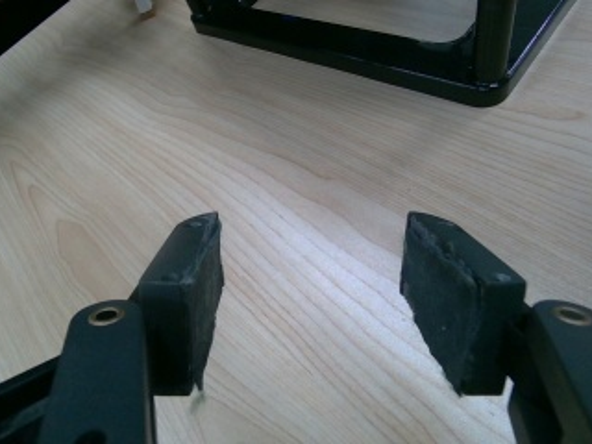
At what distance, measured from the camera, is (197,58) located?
330 mm

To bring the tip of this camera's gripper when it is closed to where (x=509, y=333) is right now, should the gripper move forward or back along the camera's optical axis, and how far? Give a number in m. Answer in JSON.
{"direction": "back", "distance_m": 0.040}

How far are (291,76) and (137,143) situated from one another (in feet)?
0.403

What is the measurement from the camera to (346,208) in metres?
0.213

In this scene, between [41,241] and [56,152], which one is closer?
[41,241]

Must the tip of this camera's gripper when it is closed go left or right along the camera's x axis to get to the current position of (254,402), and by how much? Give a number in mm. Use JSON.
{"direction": "left", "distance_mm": 23}

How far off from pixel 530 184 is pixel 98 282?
238 mm

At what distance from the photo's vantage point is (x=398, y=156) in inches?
8.68

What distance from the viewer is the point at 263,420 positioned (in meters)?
0.170

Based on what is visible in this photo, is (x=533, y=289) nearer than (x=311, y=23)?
Yes

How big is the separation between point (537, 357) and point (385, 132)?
18.2 centimetres

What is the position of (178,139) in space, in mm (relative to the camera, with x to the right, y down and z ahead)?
(-84, -59, 282)

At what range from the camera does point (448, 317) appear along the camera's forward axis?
8.2 centimetres

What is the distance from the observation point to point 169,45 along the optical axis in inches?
13.94

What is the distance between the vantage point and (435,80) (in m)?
0.228

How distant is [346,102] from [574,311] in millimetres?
205

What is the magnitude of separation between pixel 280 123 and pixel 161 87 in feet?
0.412

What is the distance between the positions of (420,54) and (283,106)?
0.292ft

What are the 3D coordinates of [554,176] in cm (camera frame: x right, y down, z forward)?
(11.9, -2.1, 18.9)

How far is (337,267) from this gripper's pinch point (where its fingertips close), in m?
0.086

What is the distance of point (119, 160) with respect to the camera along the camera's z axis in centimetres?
28.9

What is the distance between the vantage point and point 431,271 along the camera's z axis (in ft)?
0.290

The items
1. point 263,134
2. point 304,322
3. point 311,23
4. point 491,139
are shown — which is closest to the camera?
point 304,322

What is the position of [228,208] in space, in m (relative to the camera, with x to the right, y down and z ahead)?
(-0.040, -0.008, 0.236)

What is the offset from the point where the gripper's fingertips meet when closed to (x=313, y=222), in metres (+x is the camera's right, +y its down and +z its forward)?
(0.005, -0.008, 0.101)

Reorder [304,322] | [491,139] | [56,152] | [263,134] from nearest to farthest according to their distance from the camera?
[304,322] < [491,139] < [263,134] < [56,152]

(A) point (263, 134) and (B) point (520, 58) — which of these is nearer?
(B) point (520, 58)
